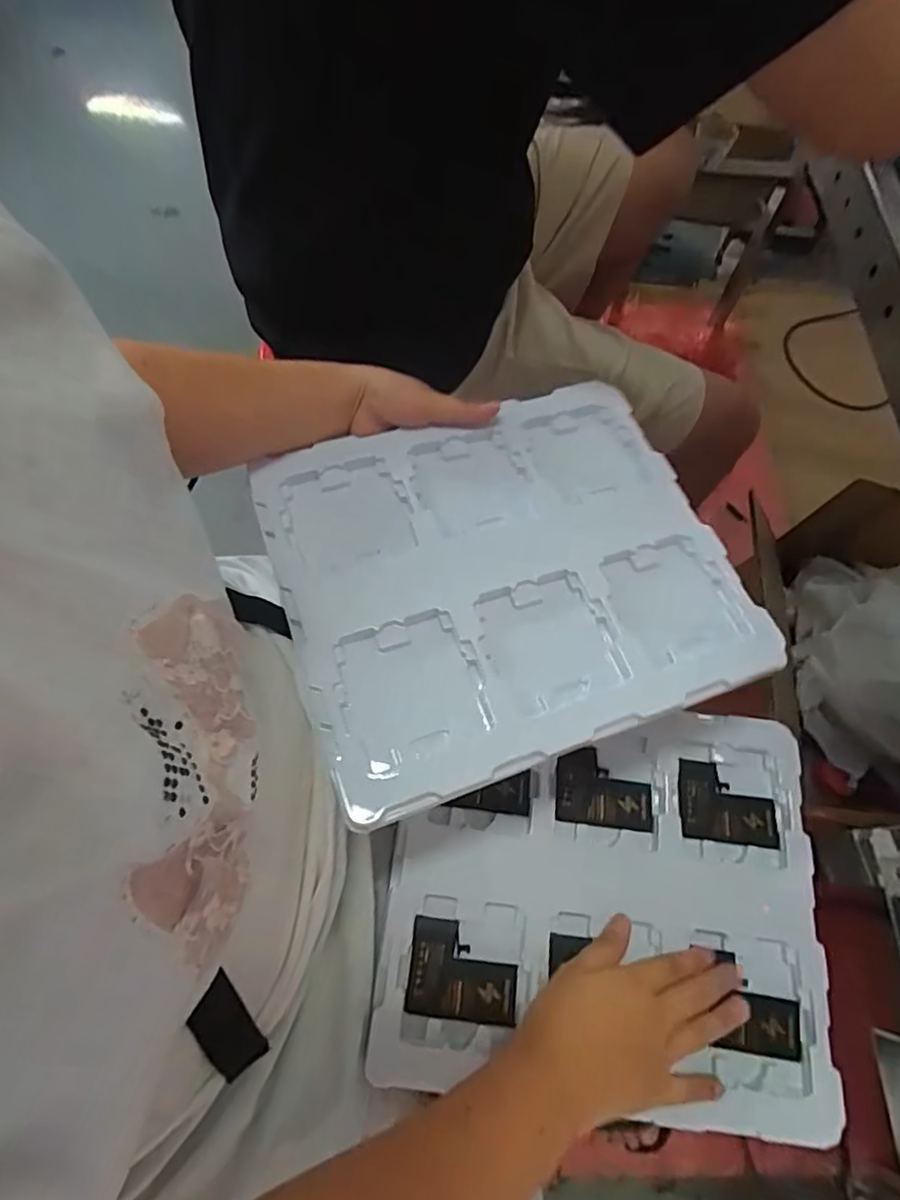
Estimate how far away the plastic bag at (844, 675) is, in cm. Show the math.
Edge pixels: (853, 566), (853, 783)
Physical span: about 27.2 cm
Span in the image = 783 - 566 = 217 px
Focal length: about 590 px
Depth = focal length * physical span / span in the image = 590 * 27.2 / 217 = 74.0 cm
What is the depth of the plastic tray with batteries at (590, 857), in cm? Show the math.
Edge pixels: (378, 959), (826, 959)
Physical span: about 33.6 cm
Span in the image = 826 - 378 = 448 px
Depth = focal length * physical span / span in the image = 590 * 33.6 / 448 = 44.2 cm
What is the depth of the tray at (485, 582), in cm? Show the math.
Edge pixels: (304, 703), (724, 547)
Physical span: about 32.0 cm
Span in the image = sqrt((724 - 304)^2 + (703 - 547)^2) = 448 px
Depth = focal length * physical span / span in the image = 590 * 32.0 / 448 = 42.1 cm
